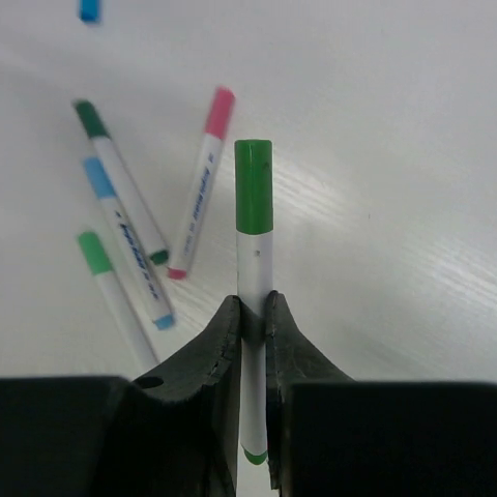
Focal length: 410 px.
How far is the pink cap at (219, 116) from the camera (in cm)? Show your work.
True size: about 3.1 cm
Edge pixels: (214, 135), (227, 88)
Apparent size = sqrt((227 - 214)^2 + (135 - 88)^2) = 49 px
Distance from the camera = focal length * true size / apparent size = 410 * 3.1 / 49 = 25.9 cm
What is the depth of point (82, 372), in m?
0.273
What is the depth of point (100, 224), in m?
0.272
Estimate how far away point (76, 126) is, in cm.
27.7
